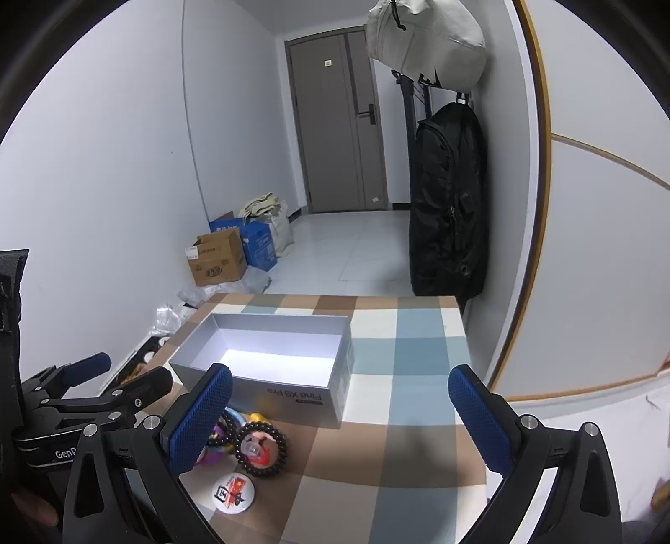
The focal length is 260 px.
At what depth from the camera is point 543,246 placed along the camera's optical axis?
0.985ft

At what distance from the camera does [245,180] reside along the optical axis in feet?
5.500

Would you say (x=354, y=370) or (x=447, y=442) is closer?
(x=447, y=442)

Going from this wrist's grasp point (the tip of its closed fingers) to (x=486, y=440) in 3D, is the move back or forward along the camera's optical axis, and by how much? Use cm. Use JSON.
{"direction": "back", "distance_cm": 6.2}

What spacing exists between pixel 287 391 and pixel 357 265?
1.337m

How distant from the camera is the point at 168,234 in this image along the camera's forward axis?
1056 millimetres

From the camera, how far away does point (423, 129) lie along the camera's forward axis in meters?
0.436

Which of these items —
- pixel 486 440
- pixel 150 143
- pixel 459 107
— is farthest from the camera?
pixel 150 143

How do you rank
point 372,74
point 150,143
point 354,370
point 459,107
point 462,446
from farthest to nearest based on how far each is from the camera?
point 372,74, point 150,143, point 459,107, point 354,370, point 462,446

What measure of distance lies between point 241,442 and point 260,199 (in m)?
1.544

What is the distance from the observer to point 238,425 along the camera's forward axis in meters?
0.215

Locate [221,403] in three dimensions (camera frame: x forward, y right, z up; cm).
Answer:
(9.1, -5.0, -4.6)

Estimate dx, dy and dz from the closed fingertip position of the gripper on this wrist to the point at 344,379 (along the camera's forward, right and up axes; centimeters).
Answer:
(10.9, 0.1, -4.8)

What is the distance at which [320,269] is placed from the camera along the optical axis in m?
1.509

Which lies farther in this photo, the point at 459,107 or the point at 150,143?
the point at 150,143

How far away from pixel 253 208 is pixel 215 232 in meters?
0.328

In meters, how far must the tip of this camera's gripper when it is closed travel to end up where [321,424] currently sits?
0.126

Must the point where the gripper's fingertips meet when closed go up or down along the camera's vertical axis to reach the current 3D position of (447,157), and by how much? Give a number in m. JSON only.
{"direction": "up", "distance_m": 0.274}

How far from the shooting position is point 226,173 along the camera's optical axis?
4.772ft

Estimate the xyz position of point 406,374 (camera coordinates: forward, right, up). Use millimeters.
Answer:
(266, 70, -91)

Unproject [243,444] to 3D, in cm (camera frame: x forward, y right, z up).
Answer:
(18.4, -8.6, -13.3)

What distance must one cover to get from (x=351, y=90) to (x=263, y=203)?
1.548 meters

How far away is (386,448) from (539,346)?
404 mm

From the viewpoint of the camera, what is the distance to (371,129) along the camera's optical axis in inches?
82.77

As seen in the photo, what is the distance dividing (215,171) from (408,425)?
1.669m

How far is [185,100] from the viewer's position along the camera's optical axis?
0.947 m
